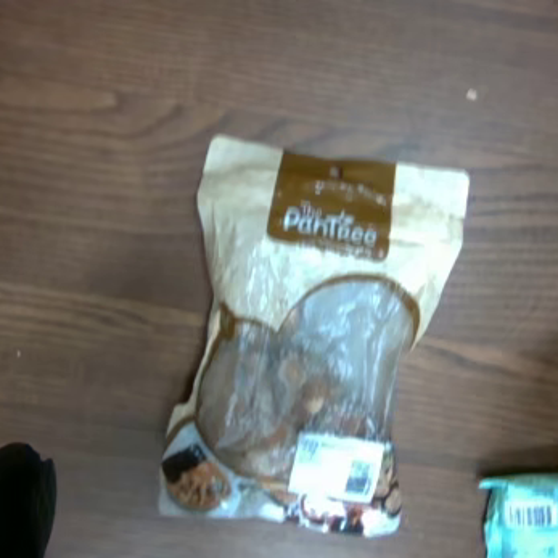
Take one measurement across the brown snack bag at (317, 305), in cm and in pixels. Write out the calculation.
True size: about 21.5 cm
Edges: (288, 520), (337, 160)
Apparent size = sqrt((337 - 288)^2 + (520 - 160)^2) = 363 px
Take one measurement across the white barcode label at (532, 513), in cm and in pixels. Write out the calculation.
True size: about 3.0 cm
Edges: (505, 513), (557, 513)
Apparent size = 557 - 505 = 52 px
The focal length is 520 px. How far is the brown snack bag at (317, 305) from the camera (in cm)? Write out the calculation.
Depth = focal length * true size / apparent size = 520 * 21.5 / 363 = 30.8 cm
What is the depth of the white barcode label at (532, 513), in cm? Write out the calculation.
Depth = focal length * true size / apparent size = 520 * 3.0 / 52 = 30.0 cm
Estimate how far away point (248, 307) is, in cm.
29.1
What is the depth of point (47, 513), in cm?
9.7
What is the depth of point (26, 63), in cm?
31.4
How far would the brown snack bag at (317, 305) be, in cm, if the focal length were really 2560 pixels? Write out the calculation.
Depth = focal length * true size / apparent size = 2560 * 21.5 / 363 = 151.6 cm
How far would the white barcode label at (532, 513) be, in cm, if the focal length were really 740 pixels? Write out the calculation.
Depth = focal length * true size / apparent size = 740 * 3.0 / 52 = 42.7 cm
